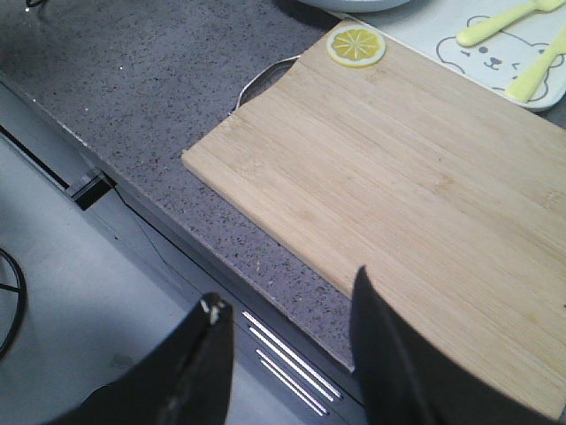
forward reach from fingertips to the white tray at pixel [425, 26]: 41.0 cm.
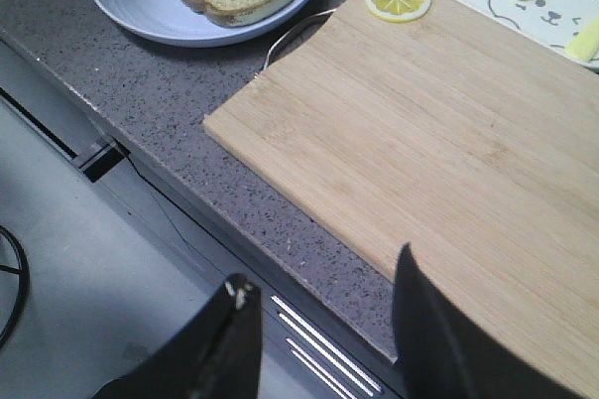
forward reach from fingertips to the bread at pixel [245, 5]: 35.7 cm.
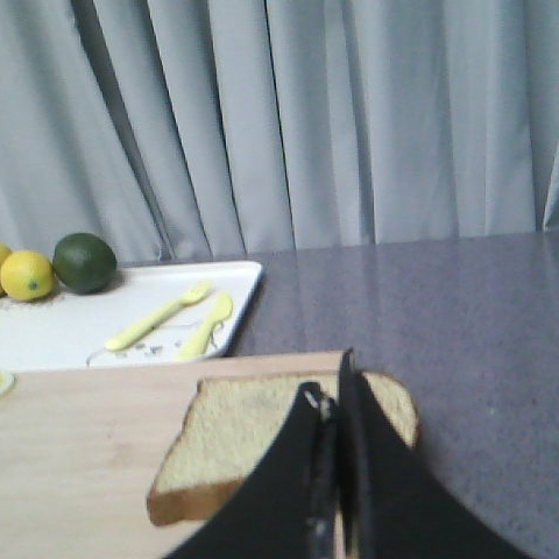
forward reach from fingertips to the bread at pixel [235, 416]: 19.7 cm.
